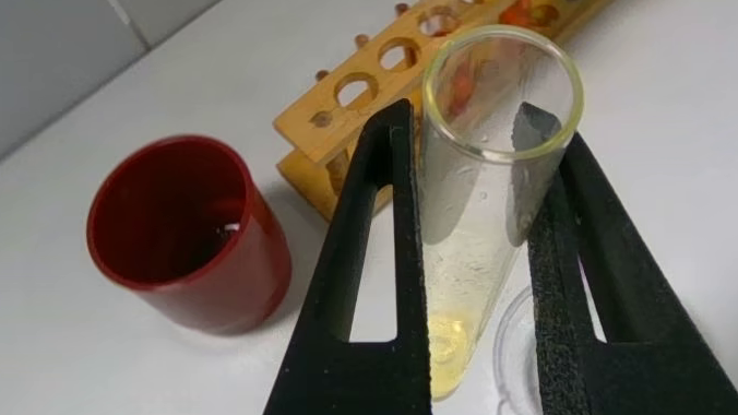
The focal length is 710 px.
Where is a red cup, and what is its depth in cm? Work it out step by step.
Location: (186, 238)
Endpoints: (110, 174), (286, 288)
Size in pixels = √((286 − 110)² + (288 − 174)²) = 210 px
True size ≈ 10.9 cm
Distance from the camera = focal length × true size / size in pixels = 710 × 10.9 / 210 = 36.9 cm
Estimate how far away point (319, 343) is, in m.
0.08
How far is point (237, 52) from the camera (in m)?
0.50
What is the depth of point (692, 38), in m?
0.44
